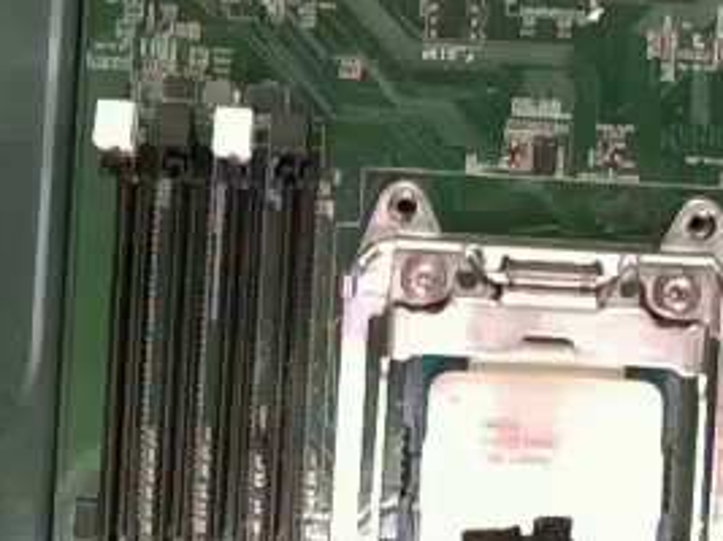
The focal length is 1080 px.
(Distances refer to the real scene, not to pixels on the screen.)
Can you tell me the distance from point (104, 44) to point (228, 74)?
0.080 ft

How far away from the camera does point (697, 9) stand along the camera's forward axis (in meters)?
0.196

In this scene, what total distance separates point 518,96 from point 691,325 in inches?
2.15

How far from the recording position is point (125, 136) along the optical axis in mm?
204

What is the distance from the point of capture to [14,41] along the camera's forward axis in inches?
7.32

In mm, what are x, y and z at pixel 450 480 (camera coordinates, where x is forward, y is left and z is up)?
(204, -17, -38)

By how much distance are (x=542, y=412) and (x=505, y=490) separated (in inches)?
0.63

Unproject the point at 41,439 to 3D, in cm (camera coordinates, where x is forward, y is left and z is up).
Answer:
(21.2, 5.9, -3.1)

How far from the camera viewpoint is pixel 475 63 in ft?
0.658

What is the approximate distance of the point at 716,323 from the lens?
7.93 inches

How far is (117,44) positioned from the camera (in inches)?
8.10

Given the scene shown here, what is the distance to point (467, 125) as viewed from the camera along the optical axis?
0.202 metres

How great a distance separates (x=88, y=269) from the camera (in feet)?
0.692

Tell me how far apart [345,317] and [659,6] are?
0.275 feet

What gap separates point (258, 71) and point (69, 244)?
49 millimetres

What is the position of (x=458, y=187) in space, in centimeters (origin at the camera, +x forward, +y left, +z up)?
(20.3, -1.9, 1.6)

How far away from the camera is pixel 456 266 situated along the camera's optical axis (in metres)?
0.203
